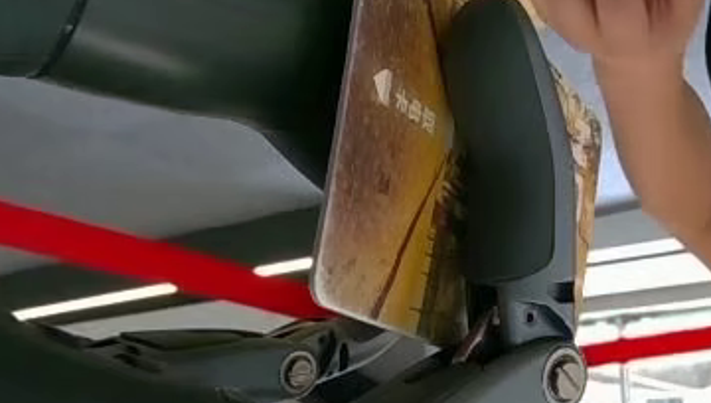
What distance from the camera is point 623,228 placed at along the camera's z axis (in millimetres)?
3569

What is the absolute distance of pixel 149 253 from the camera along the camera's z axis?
105.0 centimetres

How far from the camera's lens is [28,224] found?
37.19 inches

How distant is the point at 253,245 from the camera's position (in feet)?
12.246

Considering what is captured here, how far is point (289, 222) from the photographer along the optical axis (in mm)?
3637

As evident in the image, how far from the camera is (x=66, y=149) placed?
305.3 centimetres

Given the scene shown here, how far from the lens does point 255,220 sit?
3.756 meters
